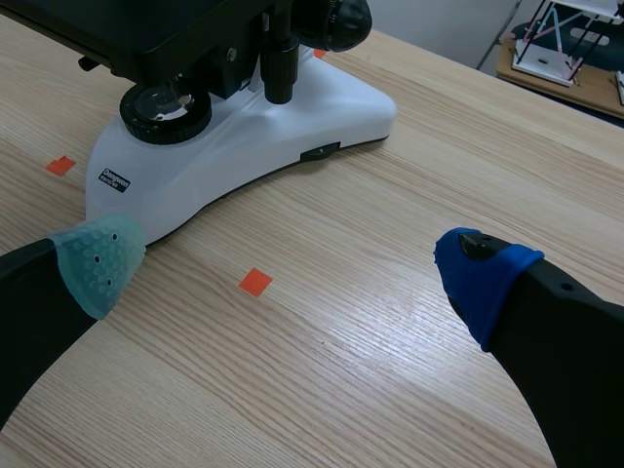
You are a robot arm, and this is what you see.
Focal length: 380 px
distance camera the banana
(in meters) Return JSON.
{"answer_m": null}
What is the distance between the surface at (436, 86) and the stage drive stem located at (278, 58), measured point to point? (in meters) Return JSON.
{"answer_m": 0.274}
